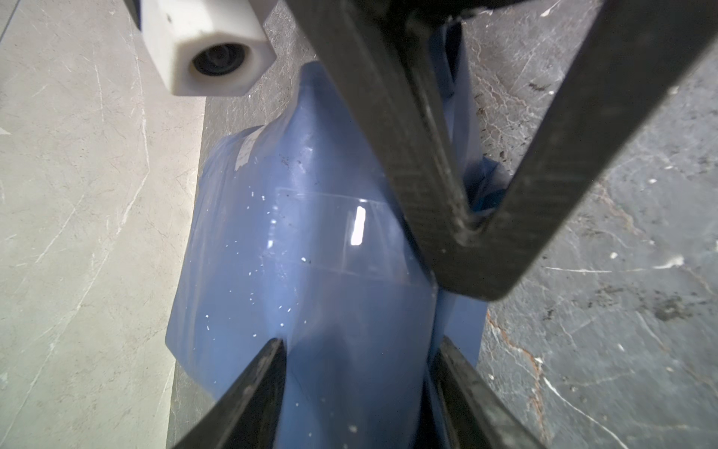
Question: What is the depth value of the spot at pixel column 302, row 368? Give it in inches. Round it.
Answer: about 3 in

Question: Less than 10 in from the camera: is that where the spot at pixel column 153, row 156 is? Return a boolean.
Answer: false

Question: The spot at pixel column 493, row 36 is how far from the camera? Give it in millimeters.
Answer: about 144 mm

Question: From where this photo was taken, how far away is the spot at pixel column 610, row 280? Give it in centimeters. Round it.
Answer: about 10 cm

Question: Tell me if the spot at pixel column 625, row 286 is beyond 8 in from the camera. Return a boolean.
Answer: false

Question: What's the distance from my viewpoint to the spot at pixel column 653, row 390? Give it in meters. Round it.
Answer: about 0.09 m

